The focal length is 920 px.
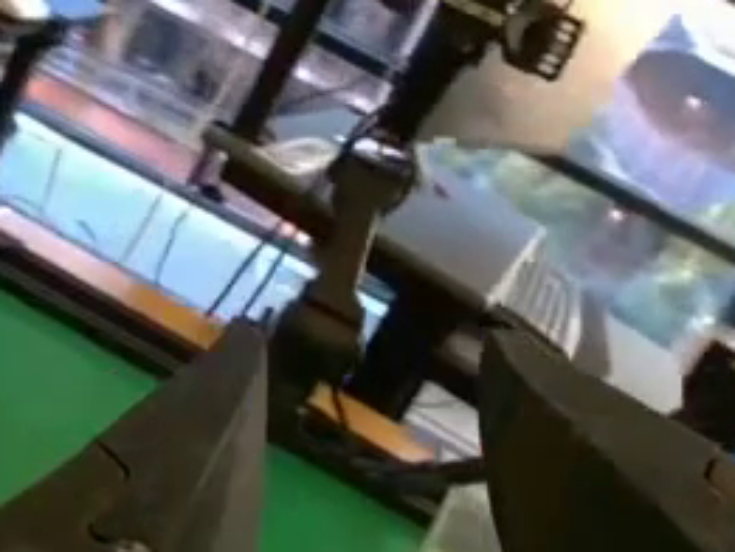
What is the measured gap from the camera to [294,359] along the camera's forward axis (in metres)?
0.916

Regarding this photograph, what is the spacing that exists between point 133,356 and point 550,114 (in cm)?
79.7

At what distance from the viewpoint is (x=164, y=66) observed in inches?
136.95

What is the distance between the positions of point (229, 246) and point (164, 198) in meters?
0.336

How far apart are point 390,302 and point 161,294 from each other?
310mm

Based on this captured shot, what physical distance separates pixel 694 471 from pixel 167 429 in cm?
4.2

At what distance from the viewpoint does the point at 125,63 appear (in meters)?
3.469

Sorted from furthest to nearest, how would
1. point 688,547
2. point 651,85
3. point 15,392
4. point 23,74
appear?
point 651,85 > point 23,74 > point 15,392 > point 688,547

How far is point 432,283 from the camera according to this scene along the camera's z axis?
118.6cm

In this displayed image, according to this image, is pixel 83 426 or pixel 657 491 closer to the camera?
pixel 657 491

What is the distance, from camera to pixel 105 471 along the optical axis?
69mm

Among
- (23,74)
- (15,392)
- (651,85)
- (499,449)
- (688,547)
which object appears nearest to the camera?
(688,547)

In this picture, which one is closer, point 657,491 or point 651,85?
point 657,491

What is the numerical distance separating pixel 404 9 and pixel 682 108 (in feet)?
10.084

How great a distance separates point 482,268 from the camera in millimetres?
1293

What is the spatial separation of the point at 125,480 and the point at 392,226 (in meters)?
1.181

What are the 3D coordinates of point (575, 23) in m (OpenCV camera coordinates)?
(0.168, -0.208, 0.760)

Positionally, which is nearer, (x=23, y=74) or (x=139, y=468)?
(x=139, y=468)

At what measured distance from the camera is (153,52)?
3457 millimetres

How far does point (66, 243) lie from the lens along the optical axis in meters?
1.047

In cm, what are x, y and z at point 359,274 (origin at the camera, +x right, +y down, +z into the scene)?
(-1.2, -0.3, 96.1)

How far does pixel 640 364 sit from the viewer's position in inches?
59.76

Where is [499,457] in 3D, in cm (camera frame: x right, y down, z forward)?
(1.3, 1.8, 9.7)
